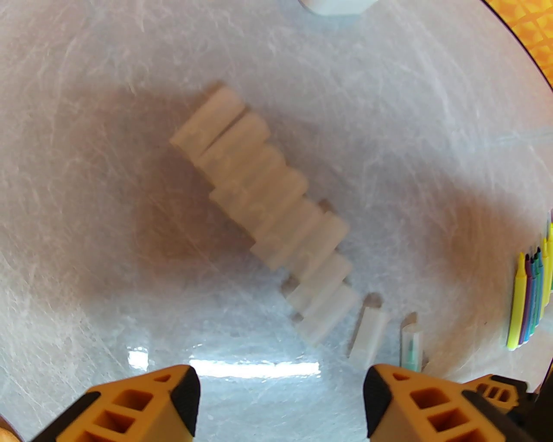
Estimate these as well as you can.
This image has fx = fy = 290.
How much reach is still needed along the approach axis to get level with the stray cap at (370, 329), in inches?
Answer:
Looks like 2.0 inches.
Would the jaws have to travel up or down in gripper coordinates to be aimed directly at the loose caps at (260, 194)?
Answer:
It's up in the gripper's frame.
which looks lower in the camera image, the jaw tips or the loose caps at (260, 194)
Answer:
In the camera image, the jaw tips appear lower than the loose caps at (260, 194).
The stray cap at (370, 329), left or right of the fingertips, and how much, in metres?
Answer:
It's 0.064 metres to the right.
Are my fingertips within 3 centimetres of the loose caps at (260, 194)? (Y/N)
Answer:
N
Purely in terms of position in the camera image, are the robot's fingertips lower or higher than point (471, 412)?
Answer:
The robot's fingertips are higher in the camera image.
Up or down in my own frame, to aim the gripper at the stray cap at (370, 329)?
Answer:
It's down in the gripper's frame.
